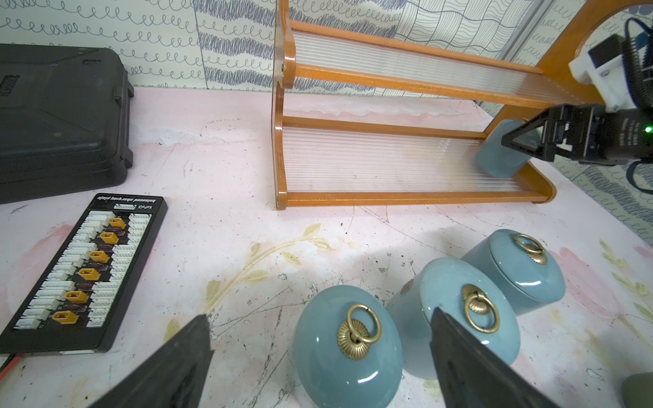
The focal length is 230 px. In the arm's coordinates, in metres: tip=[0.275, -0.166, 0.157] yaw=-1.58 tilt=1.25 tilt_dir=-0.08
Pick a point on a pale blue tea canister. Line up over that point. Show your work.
Pale blue tea canister: at (345, 349)
Where the gripper would land: (302, 364)
Gap right in the picture ≈ 0.025 m
Gap up in the picture ≈ 0.006 m
Picture right, in the arm's axes = (cos(yaw), sin(yaw)) = (cos(-1.58), sin(-1.58)) = (-0.009, -1.000)
Picture up, in the arm's axes = (-sin(yaw), cos(yaw)) = (1.000, -0.009)
Move = gap right × picture right + gap up × picture up = 0.025 × (-0.009, -1.000) + 0.006 × (1.000, -0.009) = (0.006, -0.025) m
Goal = tip + move = (0.275, -0.166) + (0.006, -0.025) = (0.281, -0.191) m
Distance to move = √(0.006² + (-0.025)²) = 0.026 m
Lined up before moving (within 0.02 m)? 0.026 ≥ 0.02, so no
